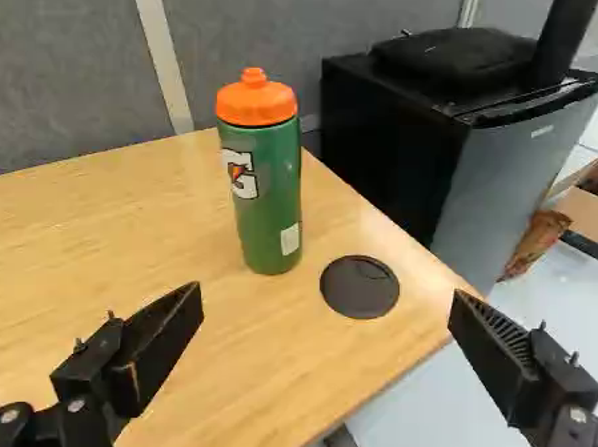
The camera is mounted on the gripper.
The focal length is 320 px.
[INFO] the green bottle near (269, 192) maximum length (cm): 21
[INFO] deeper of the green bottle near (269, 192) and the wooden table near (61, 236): wooden table
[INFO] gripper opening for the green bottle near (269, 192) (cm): 7
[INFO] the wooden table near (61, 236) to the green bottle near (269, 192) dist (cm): 32
